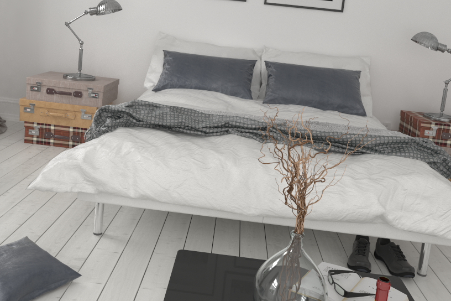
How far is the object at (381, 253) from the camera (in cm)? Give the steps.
Edges: (347, 261), (414, 270)
Physical size ≈ 34.9 cm
Apparent size = √((414 - 347)² + (270 - 261)²) = 68 px
Focal length ≈ 490 px
Distance = focal length · physical size / apparent size = 490 · 34.9 / 68 = 251.5 cm
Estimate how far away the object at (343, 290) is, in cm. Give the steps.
Edges: (328, 271), (374, 295)
Physical size ≈ 16.9 cm
Apparent size = √((374 - 328)² + (295 - 271)²) = 52 px
Distance = focal length · physical size / apparent size = 490 · 16.9 / 52 = 159.2 cm
